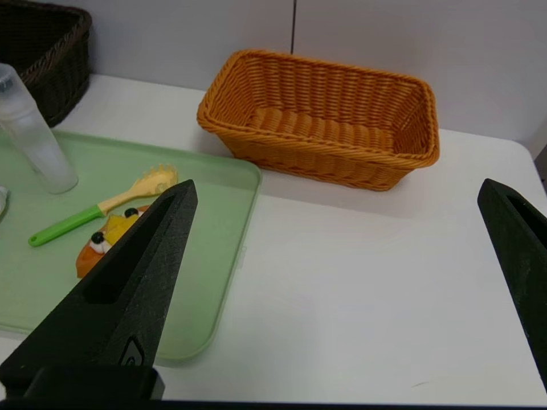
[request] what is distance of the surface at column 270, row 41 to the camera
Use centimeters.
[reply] It's 54.2cm away.
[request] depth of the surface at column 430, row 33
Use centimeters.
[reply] Somewhere near 48.2cm.
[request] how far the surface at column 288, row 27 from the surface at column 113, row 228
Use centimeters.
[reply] My estimate is 35.9cm.
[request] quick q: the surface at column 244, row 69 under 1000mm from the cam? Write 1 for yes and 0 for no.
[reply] 1
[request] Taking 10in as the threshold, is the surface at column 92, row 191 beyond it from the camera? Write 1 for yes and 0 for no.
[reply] 1
